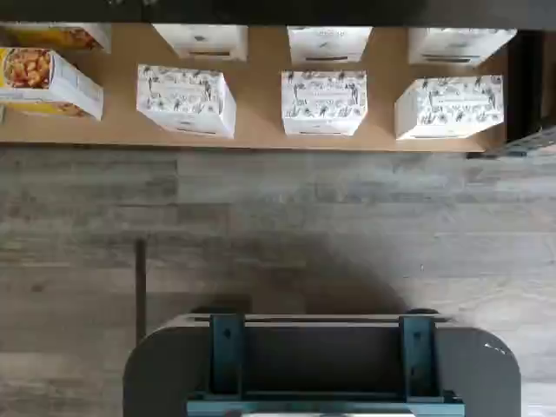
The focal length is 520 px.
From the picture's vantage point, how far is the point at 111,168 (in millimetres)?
1010

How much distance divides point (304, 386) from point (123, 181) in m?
0.55

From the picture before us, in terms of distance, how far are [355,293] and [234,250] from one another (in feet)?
0.81

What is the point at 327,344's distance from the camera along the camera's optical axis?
0.68 m

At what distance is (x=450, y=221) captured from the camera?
98.5 cm

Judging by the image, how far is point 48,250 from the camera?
101.8cm

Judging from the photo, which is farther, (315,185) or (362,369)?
(315,185)

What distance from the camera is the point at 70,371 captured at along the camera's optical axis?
1.02m

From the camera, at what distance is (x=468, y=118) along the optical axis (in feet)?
2.53

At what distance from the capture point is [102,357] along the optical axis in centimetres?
101.7

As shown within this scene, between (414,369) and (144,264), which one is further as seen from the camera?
(144,264)

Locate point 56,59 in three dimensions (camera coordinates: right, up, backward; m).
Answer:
(-0.323, 0.223, -0.743)

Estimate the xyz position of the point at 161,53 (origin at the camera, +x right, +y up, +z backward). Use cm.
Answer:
(-21.9, 28.9, -92.7)

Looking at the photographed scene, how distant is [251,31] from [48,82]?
1.150ft

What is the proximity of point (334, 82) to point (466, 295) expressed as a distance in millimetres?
493

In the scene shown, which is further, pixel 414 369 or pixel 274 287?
pixel 274 287

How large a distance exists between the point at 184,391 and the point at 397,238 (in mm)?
502

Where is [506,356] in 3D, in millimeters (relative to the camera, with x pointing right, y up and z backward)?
(282, -177, -673)

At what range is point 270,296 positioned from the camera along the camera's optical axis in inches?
39.43

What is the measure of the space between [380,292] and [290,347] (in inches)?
14.11

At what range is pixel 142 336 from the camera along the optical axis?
1012 millimetres
